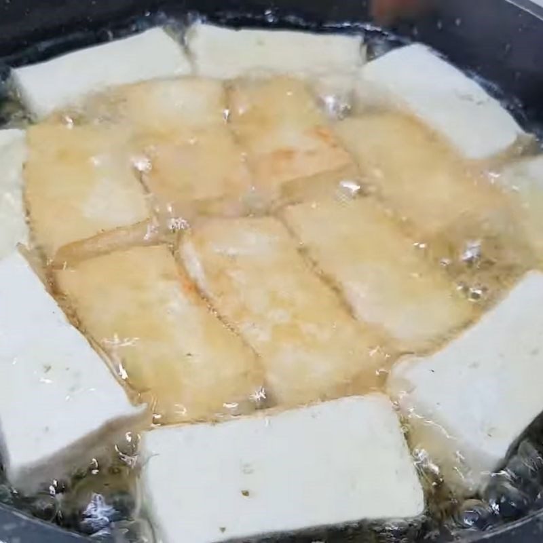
> In terms of distance to the camera, which is greater: the white tofu slab @ (99, 70) or the pale yellow tofu slice @ (282, 309)?
white tofu slab
